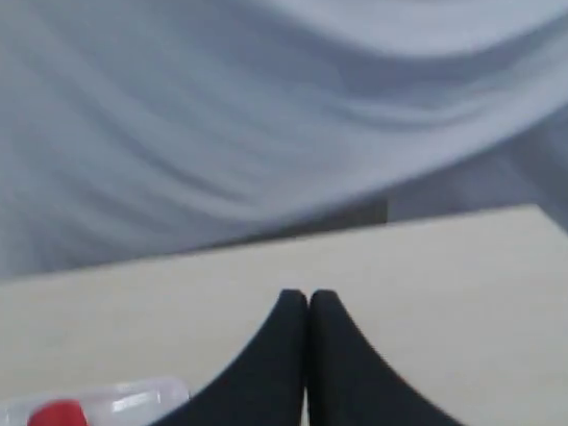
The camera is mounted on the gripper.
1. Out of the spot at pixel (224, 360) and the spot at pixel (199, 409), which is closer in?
spot at pixel (199, 409)
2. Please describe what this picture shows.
A blurry view shows dark gripper fingers above a pale tabletop, with a whitish item and a red object at the lower left and a light fabric sheet hanging in the background.
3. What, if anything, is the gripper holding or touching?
The gripper does not appear to be holding or touching anything.
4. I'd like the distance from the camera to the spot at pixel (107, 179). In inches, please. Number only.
28.4
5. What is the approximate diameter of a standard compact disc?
About 12 centimetres
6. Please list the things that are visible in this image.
Dark gripper fingers, pale tabletop, light fabric sheet, whitish item, red object
